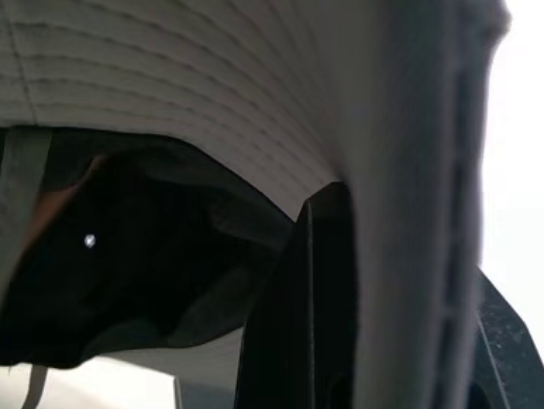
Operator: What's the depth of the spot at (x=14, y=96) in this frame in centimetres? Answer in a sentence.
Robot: Its depth is about 11.3cm.
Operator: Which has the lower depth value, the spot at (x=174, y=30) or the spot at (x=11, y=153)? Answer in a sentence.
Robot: The spot at (x=174, y=30) is in front.
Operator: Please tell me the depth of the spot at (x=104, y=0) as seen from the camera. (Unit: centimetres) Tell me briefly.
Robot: 8.5cm from the camera.
